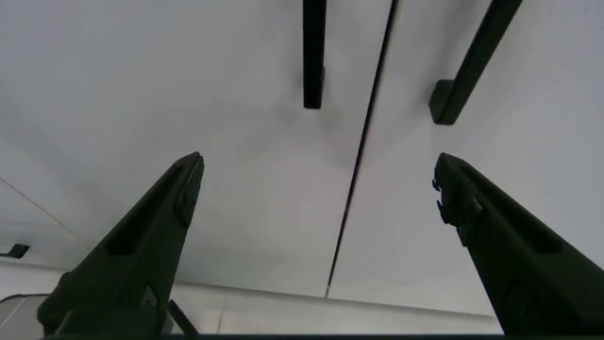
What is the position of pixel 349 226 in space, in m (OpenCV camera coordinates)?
(0.052, 0.060, 0.329)

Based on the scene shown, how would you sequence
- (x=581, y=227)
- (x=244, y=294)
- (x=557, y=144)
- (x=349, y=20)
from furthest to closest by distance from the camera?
(x=244, y=294), (x=581, y=227), (x=557, y=144), (x=349, y=20)

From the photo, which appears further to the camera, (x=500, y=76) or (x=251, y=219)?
(x=251, y=219)

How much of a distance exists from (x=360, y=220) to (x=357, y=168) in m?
0.08

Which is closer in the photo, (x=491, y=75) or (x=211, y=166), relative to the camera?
(x=491, y=75)

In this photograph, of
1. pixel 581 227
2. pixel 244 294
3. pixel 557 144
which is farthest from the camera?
pixel 244 294

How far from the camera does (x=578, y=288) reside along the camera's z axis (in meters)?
0.06

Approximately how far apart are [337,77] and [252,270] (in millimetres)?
370

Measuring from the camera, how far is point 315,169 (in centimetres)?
25.4

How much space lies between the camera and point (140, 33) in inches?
6.59

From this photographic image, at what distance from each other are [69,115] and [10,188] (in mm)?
201

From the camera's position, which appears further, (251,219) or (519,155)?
(251,219)

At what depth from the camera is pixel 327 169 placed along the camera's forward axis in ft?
0.83

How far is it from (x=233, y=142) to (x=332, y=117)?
79mm

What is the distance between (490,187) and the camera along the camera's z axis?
0.315 feet

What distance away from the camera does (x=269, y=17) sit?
154 mm

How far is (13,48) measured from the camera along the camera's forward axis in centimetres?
18.1

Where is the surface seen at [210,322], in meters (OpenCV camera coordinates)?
(-0.185, 0.312, 0.624)

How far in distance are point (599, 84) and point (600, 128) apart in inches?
1.62

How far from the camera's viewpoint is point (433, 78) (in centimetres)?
18.4

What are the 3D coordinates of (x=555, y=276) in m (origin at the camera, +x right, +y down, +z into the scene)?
(0.056, 0.023, 0.067)

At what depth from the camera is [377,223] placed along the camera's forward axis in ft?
1.05

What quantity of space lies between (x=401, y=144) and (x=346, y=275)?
10.86 inches
